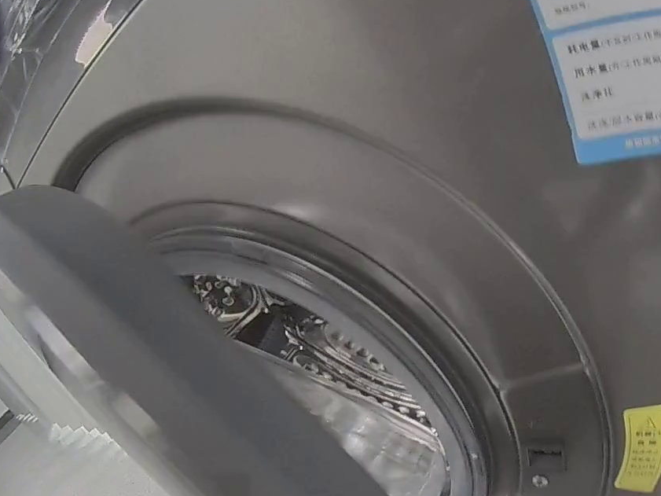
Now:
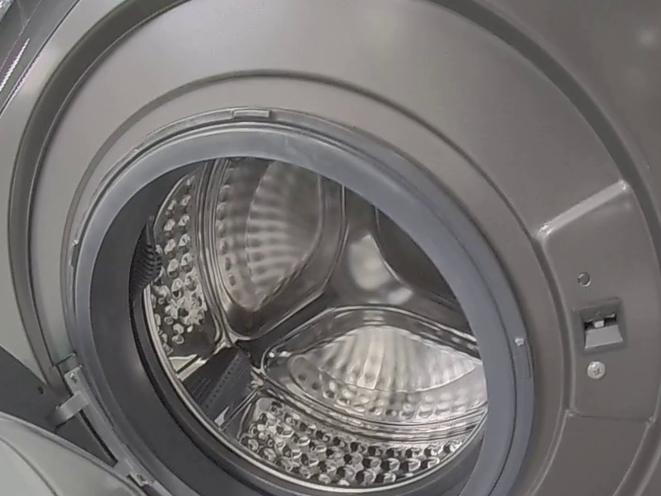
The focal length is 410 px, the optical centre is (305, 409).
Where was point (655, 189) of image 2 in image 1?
[606, 386]
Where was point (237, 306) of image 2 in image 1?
hidden
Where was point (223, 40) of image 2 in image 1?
[209, 167]
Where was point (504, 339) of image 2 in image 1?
[462, 451]
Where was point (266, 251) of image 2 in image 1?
hidden
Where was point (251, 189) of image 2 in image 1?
hidden
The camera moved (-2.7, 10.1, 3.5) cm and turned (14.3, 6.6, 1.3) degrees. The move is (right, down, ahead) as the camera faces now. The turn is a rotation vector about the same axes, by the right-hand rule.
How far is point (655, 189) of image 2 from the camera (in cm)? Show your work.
Match in image 1: (606, 386)
Lens distortion: too large to triangulate
Depth by eye ~ 10.9 cm
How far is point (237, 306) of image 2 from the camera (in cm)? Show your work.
Match in image 1: hidden, so can't triangulate
Depth by eye ~ 59.7 cm
